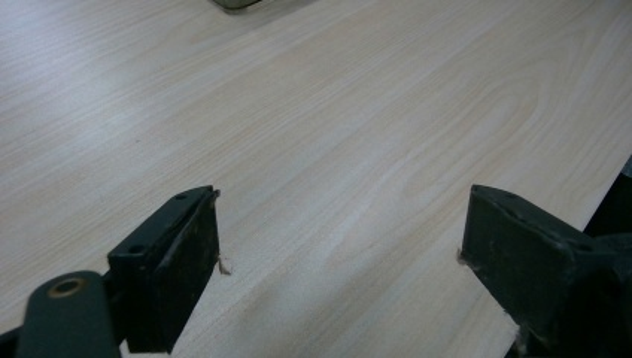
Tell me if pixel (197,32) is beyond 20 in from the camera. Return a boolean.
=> false
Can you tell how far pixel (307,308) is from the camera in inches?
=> 4.9 in
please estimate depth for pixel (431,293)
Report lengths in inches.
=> 5.0 in
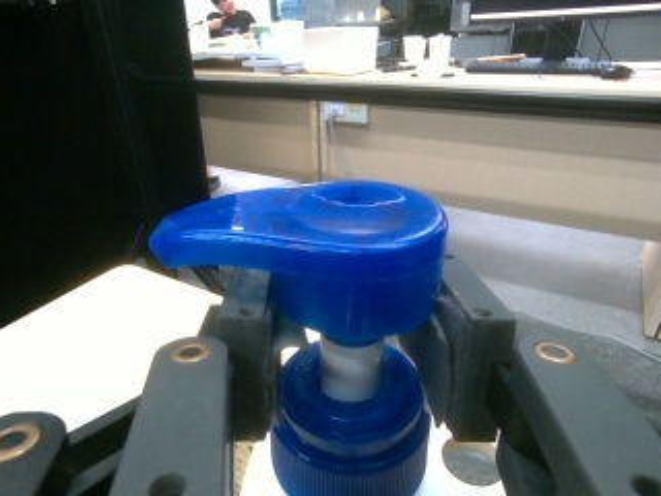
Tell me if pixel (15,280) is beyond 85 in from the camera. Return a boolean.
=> false
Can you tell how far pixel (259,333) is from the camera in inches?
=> 2.8 in
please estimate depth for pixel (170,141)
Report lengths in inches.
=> 52.8 in
